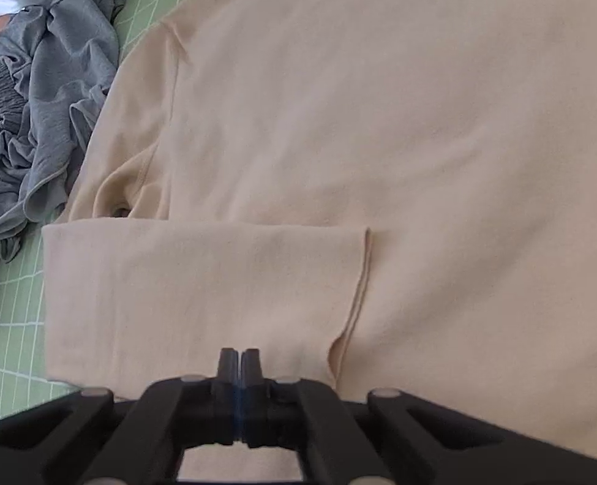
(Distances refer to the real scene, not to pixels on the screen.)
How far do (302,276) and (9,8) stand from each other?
0.59m

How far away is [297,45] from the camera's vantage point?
0.25m

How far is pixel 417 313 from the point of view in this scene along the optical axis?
0.16 metres

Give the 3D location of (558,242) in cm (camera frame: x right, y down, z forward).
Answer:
(8.9, 0.0, 13.8)

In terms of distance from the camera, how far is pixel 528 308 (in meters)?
0.14

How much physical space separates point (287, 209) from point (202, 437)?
13.3cm

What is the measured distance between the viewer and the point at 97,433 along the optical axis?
0.07m

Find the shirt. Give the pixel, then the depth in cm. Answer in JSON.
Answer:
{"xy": [446, 127], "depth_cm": 17.7}

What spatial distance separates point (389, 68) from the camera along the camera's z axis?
203 millimetres

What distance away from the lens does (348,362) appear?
0.562ft

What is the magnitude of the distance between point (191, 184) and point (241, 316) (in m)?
0.09

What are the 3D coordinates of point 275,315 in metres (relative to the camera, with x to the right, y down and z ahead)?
(-0.010, 0.032, 0.197)

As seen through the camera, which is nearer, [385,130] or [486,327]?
[486,327]

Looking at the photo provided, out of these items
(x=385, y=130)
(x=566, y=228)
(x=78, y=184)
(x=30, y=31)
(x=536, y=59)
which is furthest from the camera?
(x=30, y=31)

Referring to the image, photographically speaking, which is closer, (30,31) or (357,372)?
(357,372)

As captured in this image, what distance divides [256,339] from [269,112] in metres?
0.12

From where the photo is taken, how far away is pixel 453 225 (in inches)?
6.43

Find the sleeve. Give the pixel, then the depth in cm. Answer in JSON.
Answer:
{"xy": [202, 299], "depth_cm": 21.9}

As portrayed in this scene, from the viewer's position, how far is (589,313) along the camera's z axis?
125 mm
